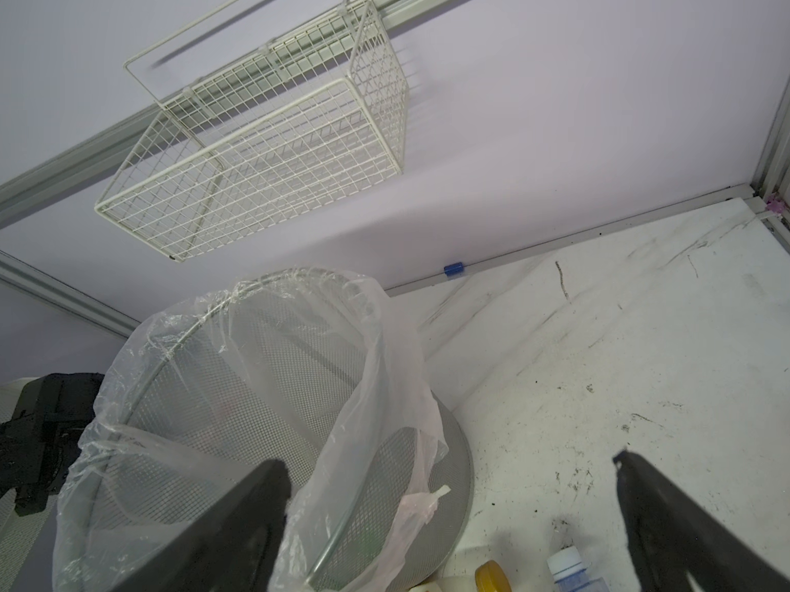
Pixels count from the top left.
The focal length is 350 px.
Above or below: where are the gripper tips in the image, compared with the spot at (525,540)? Above.
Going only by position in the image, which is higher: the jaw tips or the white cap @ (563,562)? The jaw tips.
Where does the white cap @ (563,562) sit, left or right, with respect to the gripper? Right.
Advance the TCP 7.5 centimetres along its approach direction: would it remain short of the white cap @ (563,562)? Yep.
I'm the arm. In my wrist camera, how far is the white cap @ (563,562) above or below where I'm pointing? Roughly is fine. 29 centimetres down.
